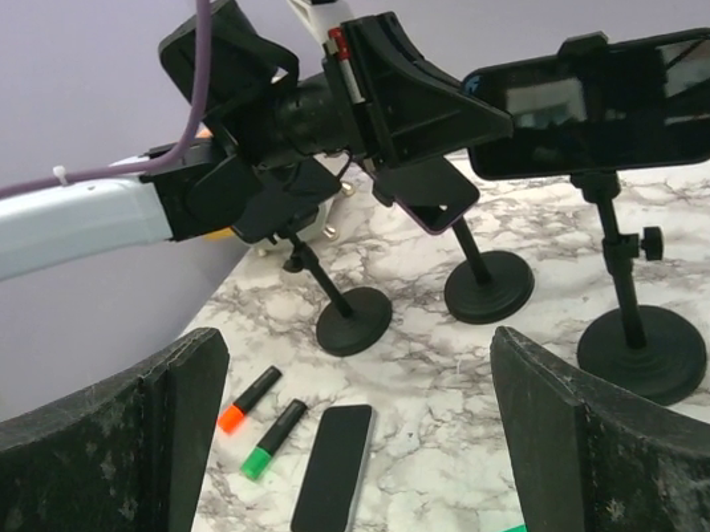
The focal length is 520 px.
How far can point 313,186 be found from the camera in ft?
1.97

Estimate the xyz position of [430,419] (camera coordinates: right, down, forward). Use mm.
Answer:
(82, 165, 553)

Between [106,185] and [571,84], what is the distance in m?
0.32

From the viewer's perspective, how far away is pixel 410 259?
763 millimetres

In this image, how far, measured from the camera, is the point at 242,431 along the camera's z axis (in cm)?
67.5

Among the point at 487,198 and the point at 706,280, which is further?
the point at 487,198

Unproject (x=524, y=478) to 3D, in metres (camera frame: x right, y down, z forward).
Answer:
(0.038, 0.048, 0.115)

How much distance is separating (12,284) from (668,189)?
91.1 centimetres

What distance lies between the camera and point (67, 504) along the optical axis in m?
0.07

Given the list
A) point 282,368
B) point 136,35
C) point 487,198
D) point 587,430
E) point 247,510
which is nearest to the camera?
point 587,430

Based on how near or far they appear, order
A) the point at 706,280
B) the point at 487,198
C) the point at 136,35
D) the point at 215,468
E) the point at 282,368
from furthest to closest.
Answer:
the point at 136,35, the point at 487,198, the point at 282,368, the point at 215,468, the point at 706,280

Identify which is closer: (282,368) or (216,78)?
(216,78)

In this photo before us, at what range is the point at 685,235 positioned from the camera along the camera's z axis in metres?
0.56

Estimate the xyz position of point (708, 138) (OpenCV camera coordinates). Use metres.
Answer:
(0.201, -0.072, 0.285)

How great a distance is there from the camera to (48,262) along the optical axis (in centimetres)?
38.1

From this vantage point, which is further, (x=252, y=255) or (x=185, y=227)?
(x=252, y=255)

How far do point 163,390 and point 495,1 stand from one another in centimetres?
72.5

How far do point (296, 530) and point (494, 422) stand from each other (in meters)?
0.23

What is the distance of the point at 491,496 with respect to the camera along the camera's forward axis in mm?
465

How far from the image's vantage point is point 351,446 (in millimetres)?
566

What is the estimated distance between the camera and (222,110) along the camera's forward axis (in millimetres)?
377

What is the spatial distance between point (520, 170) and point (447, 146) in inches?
2.05

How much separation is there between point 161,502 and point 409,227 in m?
0.74
